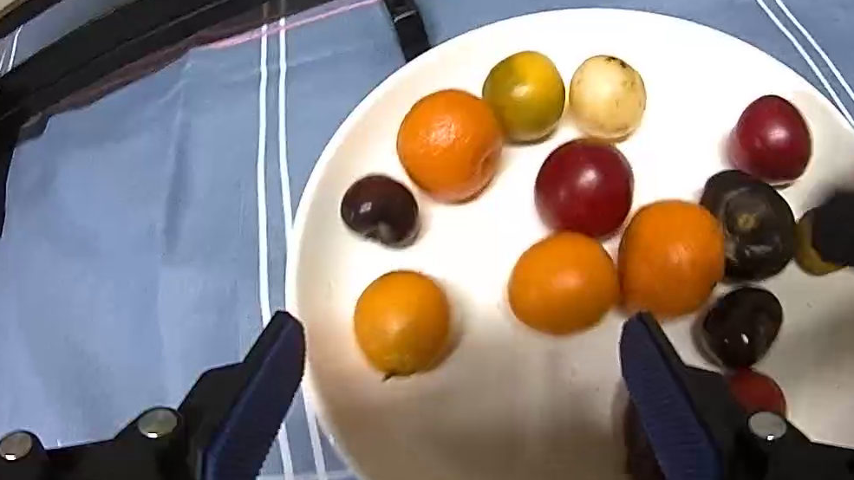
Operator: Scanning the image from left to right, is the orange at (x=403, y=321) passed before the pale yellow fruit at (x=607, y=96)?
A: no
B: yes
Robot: B
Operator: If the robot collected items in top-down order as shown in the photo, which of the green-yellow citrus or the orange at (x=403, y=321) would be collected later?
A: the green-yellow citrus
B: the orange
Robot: B
